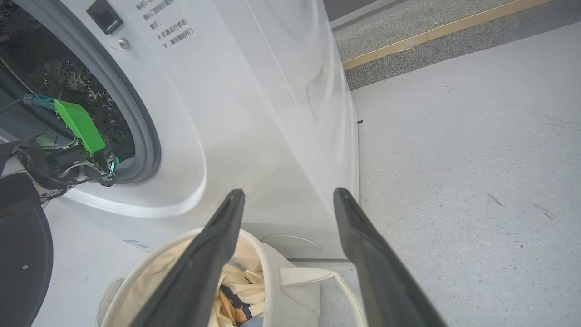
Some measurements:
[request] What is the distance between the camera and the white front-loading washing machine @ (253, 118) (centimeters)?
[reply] Around 19.9 cm
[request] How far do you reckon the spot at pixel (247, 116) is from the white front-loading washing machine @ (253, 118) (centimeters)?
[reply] Around 0.6 cm
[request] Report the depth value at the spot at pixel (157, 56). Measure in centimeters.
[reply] Around 16.8 cm
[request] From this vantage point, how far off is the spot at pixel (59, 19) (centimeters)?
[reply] Around 17.7 cm
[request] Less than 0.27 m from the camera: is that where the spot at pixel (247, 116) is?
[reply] Yes
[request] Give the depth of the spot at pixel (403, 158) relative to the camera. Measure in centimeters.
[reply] Around 54.3 cm
